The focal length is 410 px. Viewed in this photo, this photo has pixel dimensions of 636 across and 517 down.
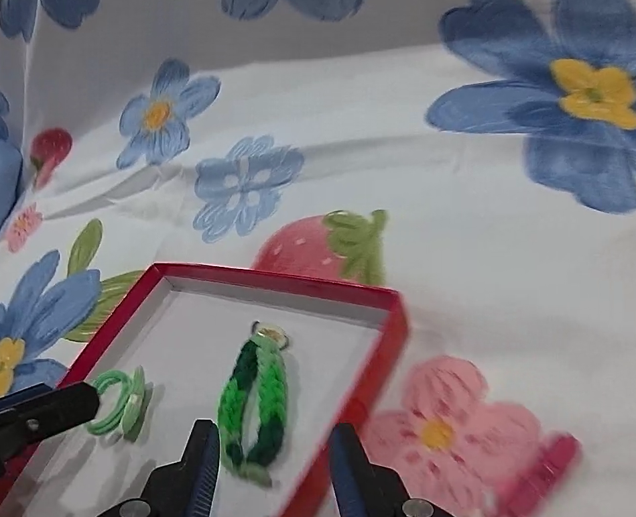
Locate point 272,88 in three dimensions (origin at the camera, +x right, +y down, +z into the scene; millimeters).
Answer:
(-39, -166, 374)

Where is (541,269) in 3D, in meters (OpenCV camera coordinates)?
(0.117, 0.001, 0.194)

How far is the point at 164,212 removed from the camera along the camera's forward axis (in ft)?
1.233

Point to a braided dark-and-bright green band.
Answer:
(256, 402)

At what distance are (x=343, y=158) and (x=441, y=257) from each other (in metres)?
0.123

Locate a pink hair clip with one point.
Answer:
(541,476)

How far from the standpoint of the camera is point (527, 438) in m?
0.145

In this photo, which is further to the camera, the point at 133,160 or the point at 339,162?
the point at 133,160

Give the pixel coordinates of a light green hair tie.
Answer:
[124, 403]

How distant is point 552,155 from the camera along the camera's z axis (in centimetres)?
24.2

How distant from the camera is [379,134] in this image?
12.12 inches

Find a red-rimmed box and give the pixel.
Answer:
(319, 433)

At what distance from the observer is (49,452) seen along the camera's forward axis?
0.751 ft

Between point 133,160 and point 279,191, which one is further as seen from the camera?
point 133,160

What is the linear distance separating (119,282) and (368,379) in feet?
0.843

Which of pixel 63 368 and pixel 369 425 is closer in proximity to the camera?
pixel 369 425

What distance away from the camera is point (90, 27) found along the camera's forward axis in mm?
376

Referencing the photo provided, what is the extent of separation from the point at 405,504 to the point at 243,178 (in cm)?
31.0

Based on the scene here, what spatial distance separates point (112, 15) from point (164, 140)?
0.169m

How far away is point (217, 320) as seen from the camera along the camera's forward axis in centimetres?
26.8

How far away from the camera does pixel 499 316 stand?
0.616 ft
